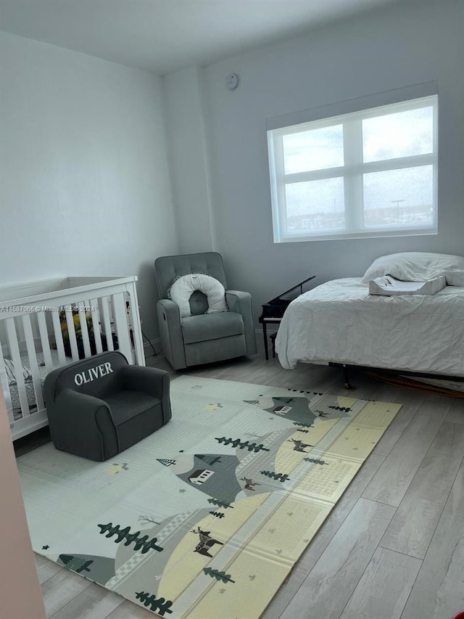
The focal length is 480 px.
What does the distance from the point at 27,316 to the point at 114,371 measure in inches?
23.0

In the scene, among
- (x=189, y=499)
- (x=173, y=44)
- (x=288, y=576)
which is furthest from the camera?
(x=173, y=44)

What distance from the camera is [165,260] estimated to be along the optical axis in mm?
4270

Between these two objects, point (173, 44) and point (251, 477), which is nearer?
point (251, 477)

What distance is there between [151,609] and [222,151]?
385cm

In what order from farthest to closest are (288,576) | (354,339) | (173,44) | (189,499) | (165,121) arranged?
(165,121) > (173,44) > (354,339) > (189,499) > (288,576)

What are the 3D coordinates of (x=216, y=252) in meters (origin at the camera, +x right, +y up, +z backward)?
(-0.15, 0.56, -4.61)

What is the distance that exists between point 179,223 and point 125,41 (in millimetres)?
1692

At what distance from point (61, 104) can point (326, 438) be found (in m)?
3.12

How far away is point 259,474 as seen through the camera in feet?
7.27

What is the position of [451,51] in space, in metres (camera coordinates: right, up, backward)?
(1.54, 1.81, -3.33)

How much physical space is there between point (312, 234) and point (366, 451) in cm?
237

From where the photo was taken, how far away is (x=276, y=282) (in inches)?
175

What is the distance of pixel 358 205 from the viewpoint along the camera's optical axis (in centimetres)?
398

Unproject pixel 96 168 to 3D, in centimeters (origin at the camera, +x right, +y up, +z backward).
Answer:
(-113, 117, -395)

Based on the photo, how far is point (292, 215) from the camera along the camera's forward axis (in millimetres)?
4340

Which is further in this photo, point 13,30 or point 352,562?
point 13,30

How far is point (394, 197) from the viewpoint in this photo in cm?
383

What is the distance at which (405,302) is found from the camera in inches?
111

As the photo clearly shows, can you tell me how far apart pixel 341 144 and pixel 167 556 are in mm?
3396

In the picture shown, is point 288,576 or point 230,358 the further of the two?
point 230,358

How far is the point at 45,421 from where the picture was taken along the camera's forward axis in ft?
8.77

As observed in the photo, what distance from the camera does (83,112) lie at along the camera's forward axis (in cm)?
383
